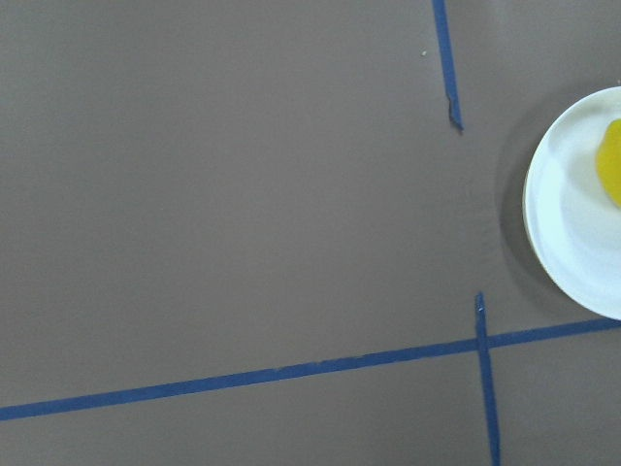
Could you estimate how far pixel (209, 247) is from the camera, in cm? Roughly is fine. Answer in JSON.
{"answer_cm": 36}

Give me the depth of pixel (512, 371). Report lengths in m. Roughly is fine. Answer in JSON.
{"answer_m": 0.37}

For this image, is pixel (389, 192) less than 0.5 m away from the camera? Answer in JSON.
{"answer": true}

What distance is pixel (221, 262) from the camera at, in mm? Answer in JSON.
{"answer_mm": 356}

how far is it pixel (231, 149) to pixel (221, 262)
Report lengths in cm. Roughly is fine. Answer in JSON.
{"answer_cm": 9}

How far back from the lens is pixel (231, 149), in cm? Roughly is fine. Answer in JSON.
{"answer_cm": 36}

